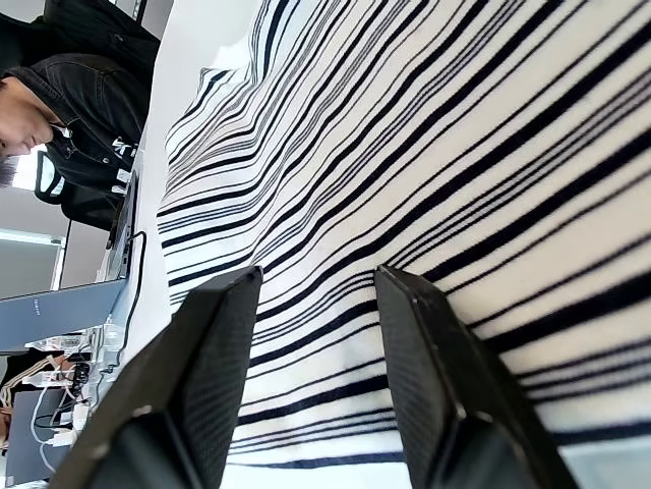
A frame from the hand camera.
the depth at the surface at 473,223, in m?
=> 0.08 m
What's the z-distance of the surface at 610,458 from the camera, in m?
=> 0.06 m
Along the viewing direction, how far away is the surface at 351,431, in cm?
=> 10 cm
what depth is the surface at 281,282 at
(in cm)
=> 14 cm
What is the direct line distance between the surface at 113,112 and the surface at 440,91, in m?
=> 0.98 m
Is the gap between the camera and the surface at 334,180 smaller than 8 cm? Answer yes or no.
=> No
